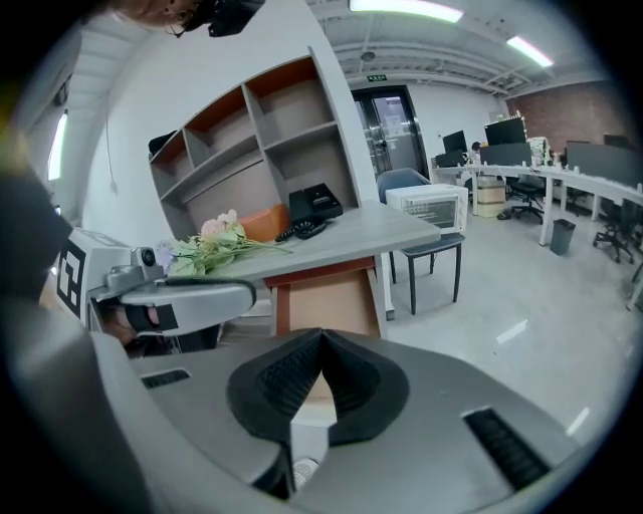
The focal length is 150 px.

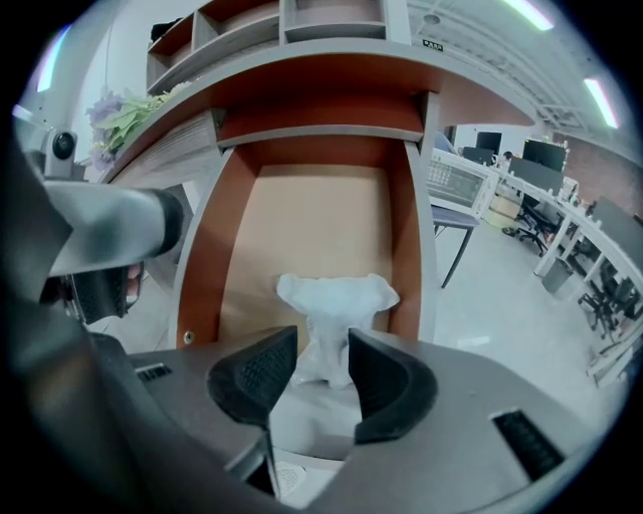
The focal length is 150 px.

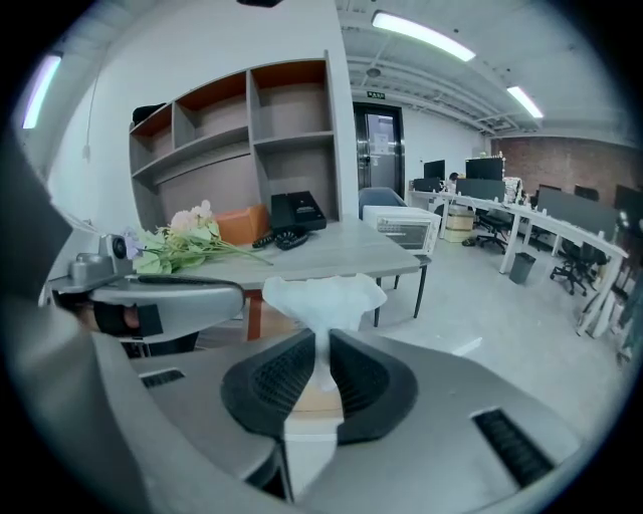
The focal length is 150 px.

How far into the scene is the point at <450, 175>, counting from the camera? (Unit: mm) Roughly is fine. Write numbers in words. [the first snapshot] two thousand four hundred fifteen millimetres
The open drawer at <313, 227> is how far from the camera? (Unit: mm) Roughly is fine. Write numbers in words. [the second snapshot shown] one hundred fifty-six millimetres
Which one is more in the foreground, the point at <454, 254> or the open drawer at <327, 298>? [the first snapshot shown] the open drawer at <327, 298>
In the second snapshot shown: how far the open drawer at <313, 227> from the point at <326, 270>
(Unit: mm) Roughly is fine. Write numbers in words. forty-seven millimetres
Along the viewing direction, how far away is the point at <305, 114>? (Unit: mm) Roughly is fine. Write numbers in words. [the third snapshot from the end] four hundred fifty-five millimetres
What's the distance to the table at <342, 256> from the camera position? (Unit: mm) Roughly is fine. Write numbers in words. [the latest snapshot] two hundred thirty-seven millimetres
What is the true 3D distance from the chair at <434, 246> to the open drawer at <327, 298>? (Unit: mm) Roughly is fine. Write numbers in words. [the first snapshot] six hundred eighty-six millimetres
